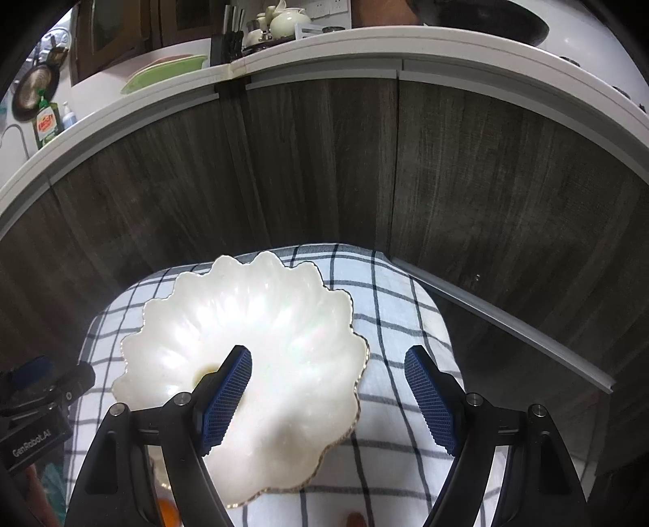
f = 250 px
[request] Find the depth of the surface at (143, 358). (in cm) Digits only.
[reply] 23.9
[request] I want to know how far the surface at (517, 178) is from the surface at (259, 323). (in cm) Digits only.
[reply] 37.5
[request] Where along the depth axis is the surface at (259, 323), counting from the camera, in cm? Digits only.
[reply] 30.8
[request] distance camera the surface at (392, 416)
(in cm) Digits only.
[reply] 21.8
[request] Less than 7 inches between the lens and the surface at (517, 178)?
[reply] no
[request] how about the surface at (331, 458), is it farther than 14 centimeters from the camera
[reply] yes
